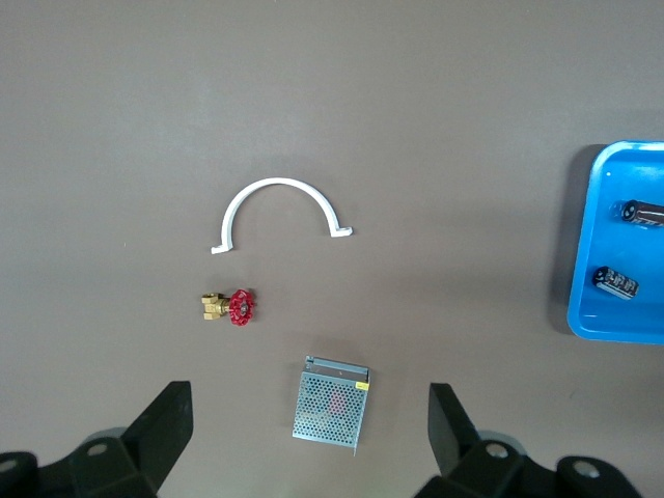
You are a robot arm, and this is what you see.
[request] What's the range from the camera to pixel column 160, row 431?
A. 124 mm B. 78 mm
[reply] A
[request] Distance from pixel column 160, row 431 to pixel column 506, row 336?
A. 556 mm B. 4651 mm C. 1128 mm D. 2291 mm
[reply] A
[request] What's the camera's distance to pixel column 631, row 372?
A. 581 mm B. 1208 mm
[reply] A
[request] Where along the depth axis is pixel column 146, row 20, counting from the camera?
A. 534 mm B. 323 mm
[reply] A
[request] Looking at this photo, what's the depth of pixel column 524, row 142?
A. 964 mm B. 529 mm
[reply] B
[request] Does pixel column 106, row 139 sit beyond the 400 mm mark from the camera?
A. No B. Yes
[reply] B
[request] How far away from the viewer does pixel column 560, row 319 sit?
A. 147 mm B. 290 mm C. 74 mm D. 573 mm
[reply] D
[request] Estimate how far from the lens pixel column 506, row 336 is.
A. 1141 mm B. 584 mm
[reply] B
